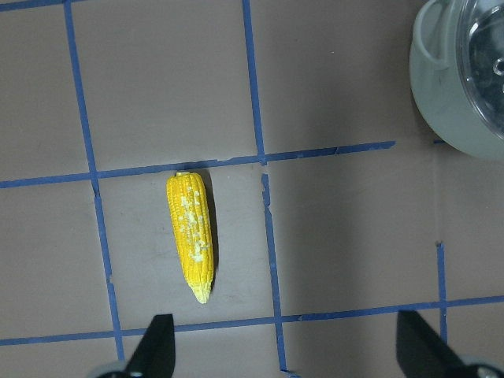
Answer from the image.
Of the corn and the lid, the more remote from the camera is the corn.
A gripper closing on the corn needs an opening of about 4.6cm.
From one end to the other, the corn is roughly 18.3cm.
